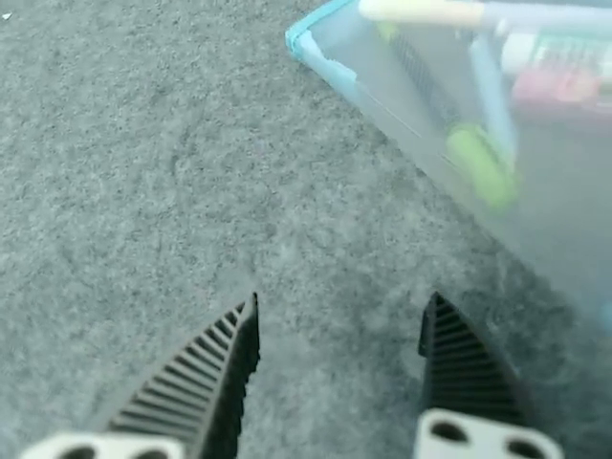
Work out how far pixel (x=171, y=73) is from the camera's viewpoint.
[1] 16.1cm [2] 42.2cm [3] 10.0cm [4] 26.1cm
4
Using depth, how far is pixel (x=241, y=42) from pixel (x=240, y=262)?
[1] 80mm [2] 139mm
2
